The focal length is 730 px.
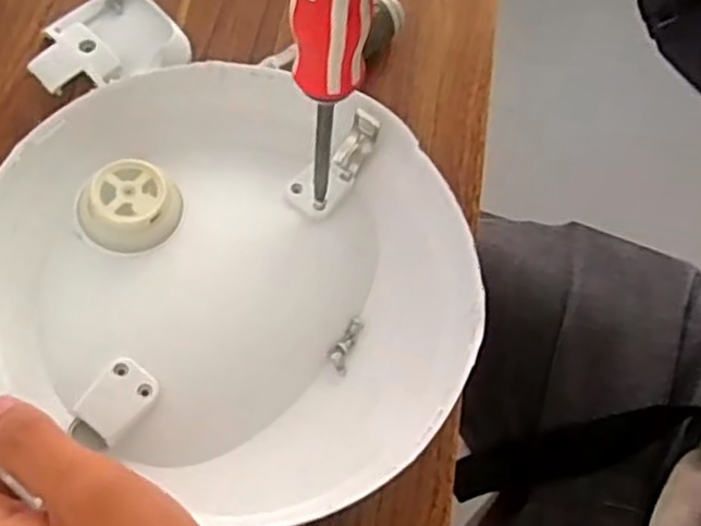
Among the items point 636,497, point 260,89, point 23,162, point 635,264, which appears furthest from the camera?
point 635,264

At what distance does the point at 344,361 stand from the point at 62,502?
0.135 meters

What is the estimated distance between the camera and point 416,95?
0.399m

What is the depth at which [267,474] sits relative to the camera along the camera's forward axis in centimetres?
28.7

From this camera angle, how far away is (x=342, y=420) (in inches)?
11.87

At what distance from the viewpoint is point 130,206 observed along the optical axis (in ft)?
0.991

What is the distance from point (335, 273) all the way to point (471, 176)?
0.326 feet

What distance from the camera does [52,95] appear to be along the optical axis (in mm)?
373

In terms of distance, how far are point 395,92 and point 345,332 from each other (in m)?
0.148

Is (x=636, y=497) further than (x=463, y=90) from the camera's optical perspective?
Yes

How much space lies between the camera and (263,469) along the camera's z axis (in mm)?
288

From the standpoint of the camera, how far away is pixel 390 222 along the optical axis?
0.340 meters

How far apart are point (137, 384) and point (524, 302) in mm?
321

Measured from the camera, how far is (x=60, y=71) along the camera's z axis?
14.71 inches

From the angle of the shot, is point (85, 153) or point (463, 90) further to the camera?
point (463, 90)

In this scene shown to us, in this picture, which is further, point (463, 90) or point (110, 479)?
point (463, 90)

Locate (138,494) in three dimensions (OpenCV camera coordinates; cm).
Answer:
(-6.7, 7.3, 22.6)

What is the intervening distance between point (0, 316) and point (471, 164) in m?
0.238

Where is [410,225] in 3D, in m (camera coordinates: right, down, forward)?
(0.027, -0.017, 0.335)

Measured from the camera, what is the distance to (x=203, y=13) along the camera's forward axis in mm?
409

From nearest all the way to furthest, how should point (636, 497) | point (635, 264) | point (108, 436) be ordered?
1. point (108, 436)
2. point (636, 497)
3. point (635, 264)

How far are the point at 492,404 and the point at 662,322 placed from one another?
0.419 ft

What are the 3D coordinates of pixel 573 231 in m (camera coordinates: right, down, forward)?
(0.170, -0.024, 0.580)
